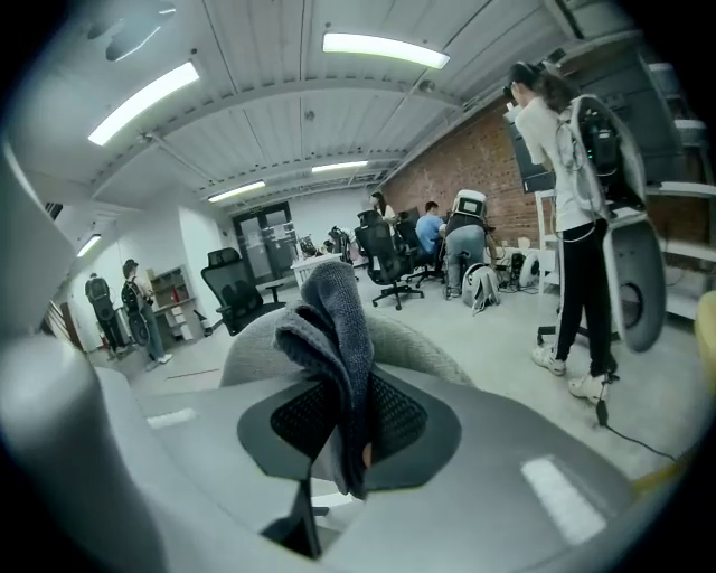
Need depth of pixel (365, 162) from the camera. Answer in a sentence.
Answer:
Measured from the camera, pixel (365, 162) is 10.3 feet away.
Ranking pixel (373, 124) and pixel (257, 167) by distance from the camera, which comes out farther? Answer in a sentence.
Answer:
Given pixel (373, 124) and pixel (257, 167), the farther one from the lens is pixel (257, 167).
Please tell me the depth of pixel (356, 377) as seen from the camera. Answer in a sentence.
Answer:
Along the camera's viewing axis, pixel (356, 377) is 0.3 feet out.
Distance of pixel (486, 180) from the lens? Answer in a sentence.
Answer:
The distance between the lens and pixel (486, 180) is 6.4 feet.
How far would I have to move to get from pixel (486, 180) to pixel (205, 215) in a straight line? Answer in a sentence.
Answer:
As the crow flies, pixel (486, 180) to pixel (205, 215) is 17.5 feet.
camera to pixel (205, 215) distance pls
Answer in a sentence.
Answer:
The camera sees pixel (205, 215) at a depth of 9.4 feet.
